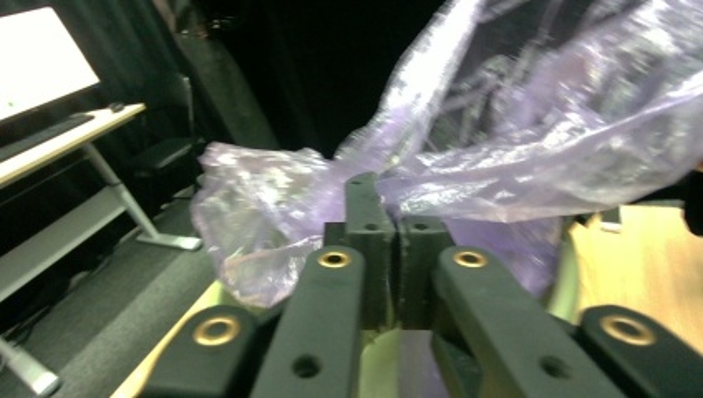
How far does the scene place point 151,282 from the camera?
67.02 inches

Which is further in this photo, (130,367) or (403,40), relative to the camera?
(130,367)

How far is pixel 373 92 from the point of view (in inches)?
50.05

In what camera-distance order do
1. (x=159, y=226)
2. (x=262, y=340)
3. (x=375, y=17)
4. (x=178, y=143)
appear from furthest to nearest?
(x=159, y=226), (x=178, y=143), (x=375, y=17), (x=262, y=340)

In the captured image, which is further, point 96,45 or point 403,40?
point 96,45

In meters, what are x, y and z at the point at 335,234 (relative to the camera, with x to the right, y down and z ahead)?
(-0.004, 0.009, 0.095)

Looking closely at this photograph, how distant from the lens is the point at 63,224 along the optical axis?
165.4 centimetres

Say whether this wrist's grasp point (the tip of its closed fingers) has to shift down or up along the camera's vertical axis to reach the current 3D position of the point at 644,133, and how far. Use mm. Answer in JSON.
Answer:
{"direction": "up", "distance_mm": 22}

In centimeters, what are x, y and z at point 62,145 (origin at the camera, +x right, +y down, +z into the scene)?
(-105.9, -19.8, 130.4)

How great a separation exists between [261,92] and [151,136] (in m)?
0.976

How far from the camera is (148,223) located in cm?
195.8

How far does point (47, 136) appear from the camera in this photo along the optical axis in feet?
4.680

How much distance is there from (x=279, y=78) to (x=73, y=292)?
151.5cm

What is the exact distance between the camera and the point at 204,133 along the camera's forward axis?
208.6 cm

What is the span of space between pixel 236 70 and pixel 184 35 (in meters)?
0.210

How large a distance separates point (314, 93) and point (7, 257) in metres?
1.445

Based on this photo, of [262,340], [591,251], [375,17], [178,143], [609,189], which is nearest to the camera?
[262,340]

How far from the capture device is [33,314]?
5.523 ft

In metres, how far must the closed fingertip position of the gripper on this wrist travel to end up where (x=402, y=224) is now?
0.021

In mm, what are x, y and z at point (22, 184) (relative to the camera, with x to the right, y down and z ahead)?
(-1456, -64, 1578)

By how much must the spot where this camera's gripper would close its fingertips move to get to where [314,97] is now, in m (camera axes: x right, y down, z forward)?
(-0.156, -0.400, 1.288)

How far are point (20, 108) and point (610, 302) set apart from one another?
2114 millimetres

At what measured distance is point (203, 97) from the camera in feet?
6.773

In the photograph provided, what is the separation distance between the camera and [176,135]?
2200 millimetres

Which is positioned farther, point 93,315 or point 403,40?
point 93,315

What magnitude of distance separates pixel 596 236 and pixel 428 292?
438 mm

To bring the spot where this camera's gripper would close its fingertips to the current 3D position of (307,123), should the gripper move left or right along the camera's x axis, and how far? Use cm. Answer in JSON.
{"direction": "left", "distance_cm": 19.3}
